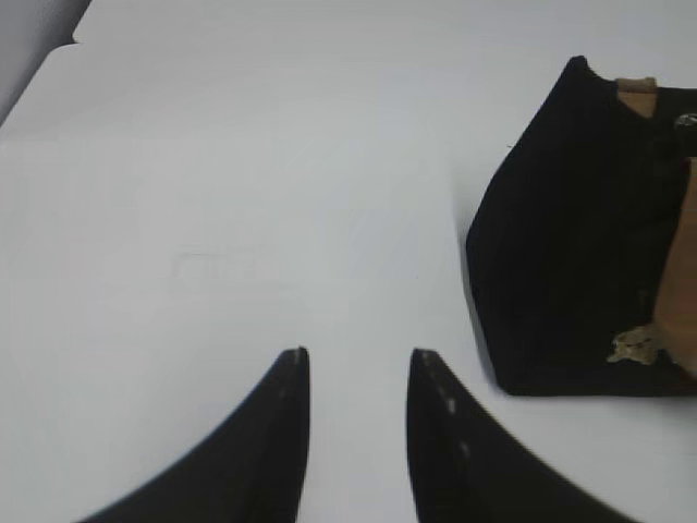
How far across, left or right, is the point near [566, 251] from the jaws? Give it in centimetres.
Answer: Looks like 13.0 cm right.
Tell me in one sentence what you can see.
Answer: I see a mostly bare white surface with a black and brown item at the right edge, partly out of view, and the two dark fingers of my gripper at the bottom.
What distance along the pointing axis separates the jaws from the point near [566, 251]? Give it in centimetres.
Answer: 20.7 cm ahead.
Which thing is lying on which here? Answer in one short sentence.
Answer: A black item with brown patches is lying on a white surface.
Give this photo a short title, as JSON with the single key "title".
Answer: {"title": "Black and brown item on a white surface"}
